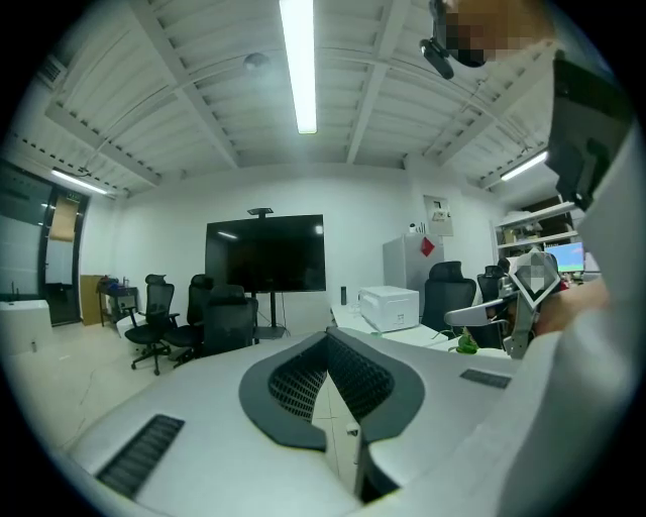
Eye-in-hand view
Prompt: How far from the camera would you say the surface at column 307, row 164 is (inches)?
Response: Maybe 79.6in.

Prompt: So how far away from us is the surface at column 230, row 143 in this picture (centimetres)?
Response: Its depth is about 160.6cm.

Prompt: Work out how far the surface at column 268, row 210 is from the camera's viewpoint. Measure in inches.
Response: The camera is 57.1in from the surface at column 268, row 210.

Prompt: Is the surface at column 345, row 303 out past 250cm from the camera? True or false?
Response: false

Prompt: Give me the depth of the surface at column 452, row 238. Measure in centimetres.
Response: It's about 180.4cm away.

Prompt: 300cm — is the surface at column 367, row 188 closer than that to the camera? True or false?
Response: true

